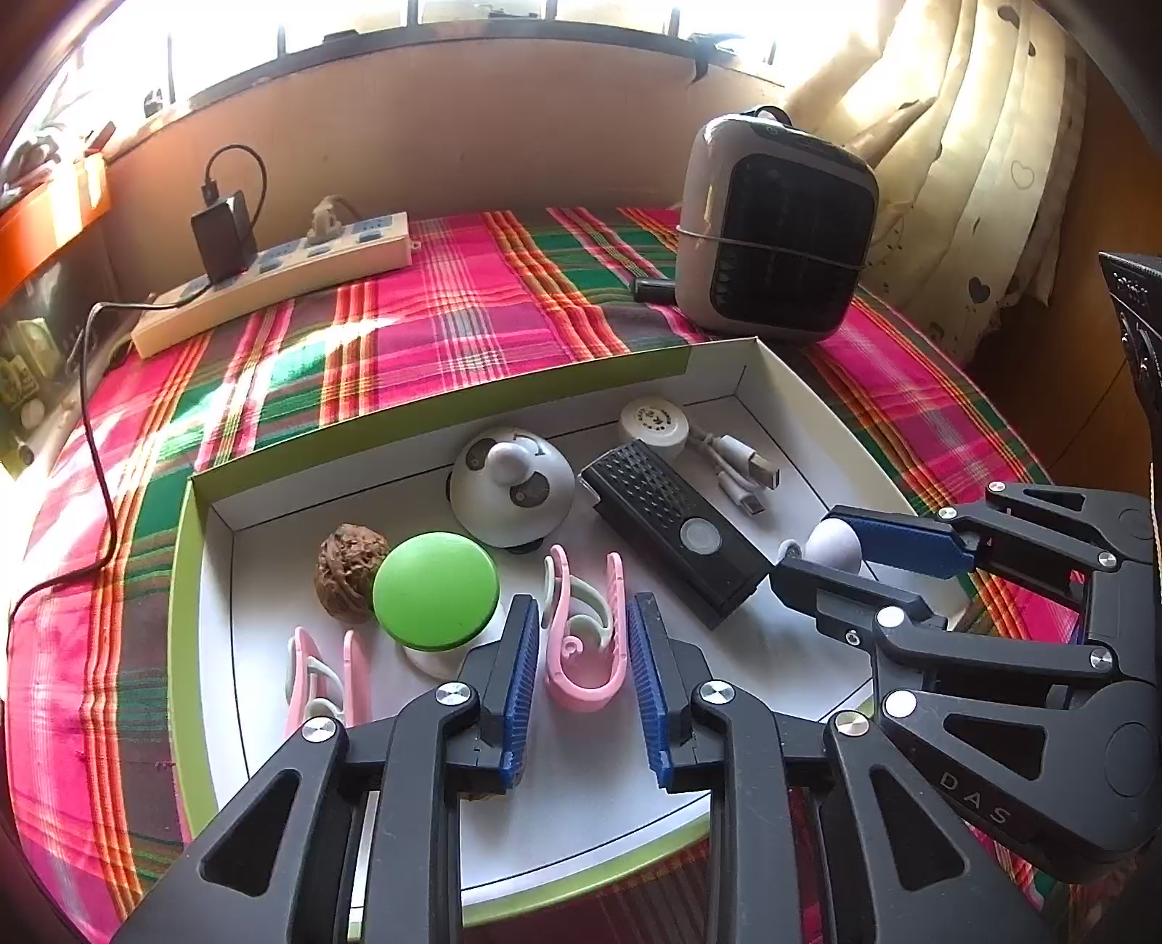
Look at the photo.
(1) If the black remote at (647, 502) had been mistakenly moved to exactly where the power strip is, which way would it need to go back in the image, left or right?
1: left 2: right
Solution: 2
(2) Which direction word would guide someone correctly about where the black remote is relative to the power strip, left or right?
1: right 2: left
Solution: 1
(3) If the items were listed from top to bottom as they appear in the image, would the white round gadget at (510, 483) come after the power strip?
1: yes 2: no
Solution: 1
(4) Ranked by vertical place in the image, with rank 1 nearest the top edge, which of the white round gadget or the power strip has the higher-numbered rank?
1: the white round gadget 2: the power strip
Solution: 1
